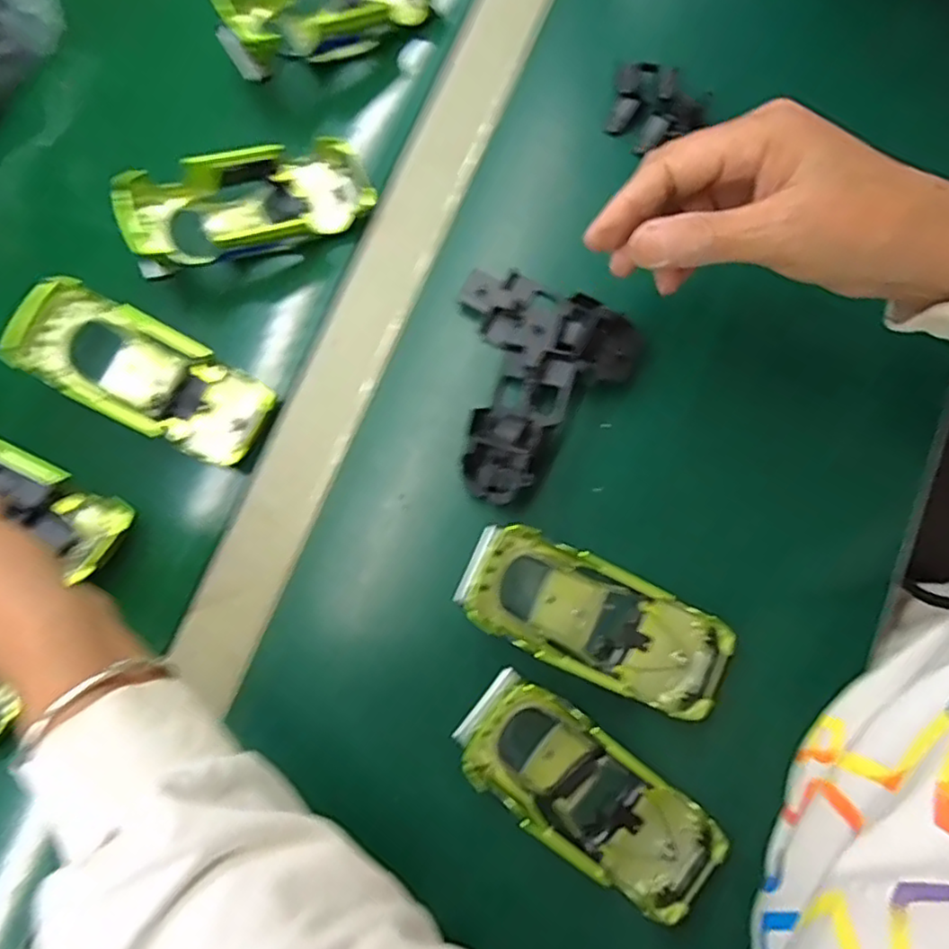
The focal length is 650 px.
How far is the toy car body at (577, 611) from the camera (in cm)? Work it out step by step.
Endpoints: (468, 562), (724, 675)
Real span ≈ 13.9 cm
Apparent span = sqrt((724 - 468)^2 + (675 - 562)^2) = 280 px
Depth = focal length * real span / apparent span = 650 * 13.9 / 280 = 32.3 cm
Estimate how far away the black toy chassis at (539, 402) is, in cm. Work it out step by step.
Endpoints: (511, 272), (511, 505)
Real span ≈ 12.6 cm
Apparent span = 505 - 272 = 233 px
Depth = focal length * real span / apparent span = 650 * 12.6 / 233 = 35.2 cm
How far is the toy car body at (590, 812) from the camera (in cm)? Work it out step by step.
Endpoints: (473, 707), (701, 889)
Real span ≈ 14.0 cm
Apparent span = sqrt((701 - 473)^2 + (889 - 707)^2) = 292 px
Depth = focal length * real span / apparent span = 650 * 14.0 / 292 = 31.2 cm
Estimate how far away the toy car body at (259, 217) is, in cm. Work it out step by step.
Endpoints: (119, 229), (366, 174)
Real span ≈ 15.0 cm
Apparent span = sqrt((366 - 119)^2 + (229 - 174)^2) = 253 px
Depth = focal length * real span / apparent span = 650 * 15.0 / 253 = 38.5 cm
